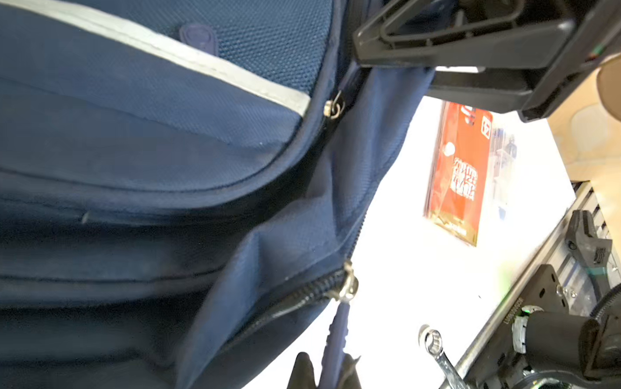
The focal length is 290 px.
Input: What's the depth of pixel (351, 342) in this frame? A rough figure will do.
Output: 23 cm
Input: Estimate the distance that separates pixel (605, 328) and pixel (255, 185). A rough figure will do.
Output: 33 cm
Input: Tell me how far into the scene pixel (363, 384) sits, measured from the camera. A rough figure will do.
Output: 23 cm
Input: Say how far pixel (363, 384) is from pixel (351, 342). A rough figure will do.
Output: 3 cm
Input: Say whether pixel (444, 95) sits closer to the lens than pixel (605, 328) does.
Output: yes
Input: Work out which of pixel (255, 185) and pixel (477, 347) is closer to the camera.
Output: pixel (255, 185)
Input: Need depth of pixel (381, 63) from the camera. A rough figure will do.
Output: 15 cm
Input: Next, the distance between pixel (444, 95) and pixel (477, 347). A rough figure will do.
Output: 26 cm
